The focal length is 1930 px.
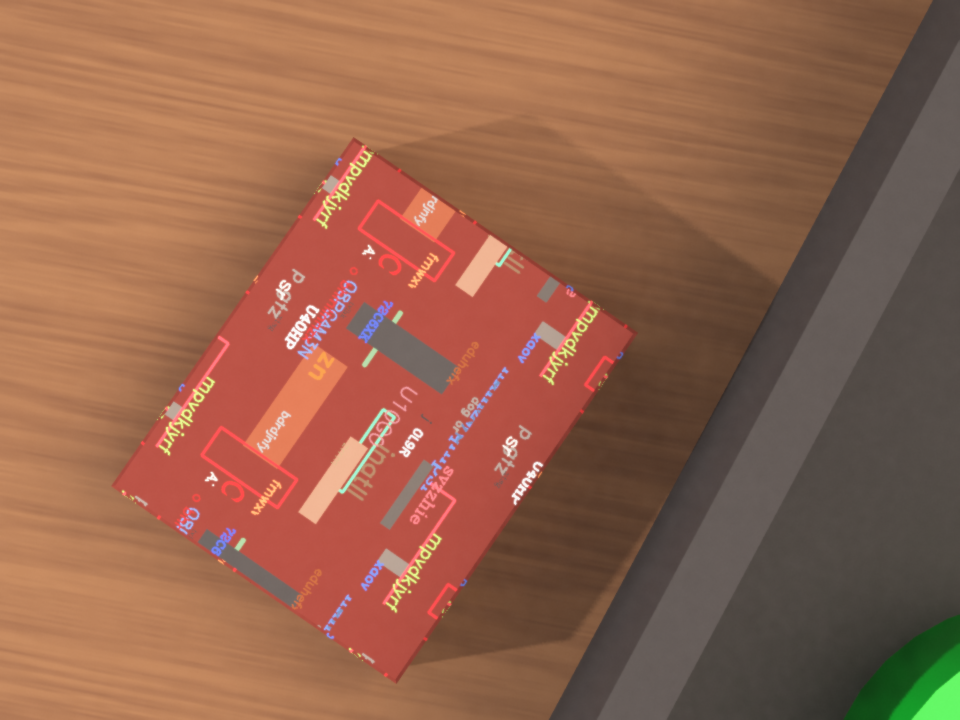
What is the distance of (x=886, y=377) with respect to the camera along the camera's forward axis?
0.437 meters

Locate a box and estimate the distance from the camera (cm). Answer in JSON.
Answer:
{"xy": [374, 410], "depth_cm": 41.1}

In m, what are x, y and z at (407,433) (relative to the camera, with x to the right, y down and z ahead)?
(-0.015, 0.016, 0.411)

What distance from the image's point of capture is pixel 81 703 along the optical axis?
1.435 ft

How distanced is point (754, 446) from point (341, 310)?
3.85 inches

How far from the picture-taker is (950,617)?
43.5 centimetres

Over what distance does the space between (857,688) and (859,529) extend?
3.6 centimetres

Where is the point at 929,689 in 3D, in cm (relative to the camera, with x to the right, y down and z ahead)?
(9.1, 6.7, 39.1)

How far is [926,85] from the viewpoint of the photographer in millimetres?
378

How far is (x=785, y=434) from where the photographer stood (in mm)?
364

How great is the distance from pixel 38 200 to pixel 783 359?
177 millimetres

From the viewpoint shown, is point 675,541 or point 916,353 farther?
point 916,353

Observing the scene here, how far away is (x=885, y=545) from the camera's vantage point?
0.436 metres

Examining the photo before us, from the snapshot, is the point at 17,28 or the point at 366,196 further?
the point at 17,28

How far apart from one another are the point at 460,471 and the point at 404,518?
0.016 m

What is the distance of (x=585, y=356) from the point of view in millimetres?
411

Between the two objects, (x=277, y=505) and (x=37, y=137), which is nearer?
(x=277, y=505)

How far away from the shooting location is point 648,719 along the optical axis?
0.363 metres
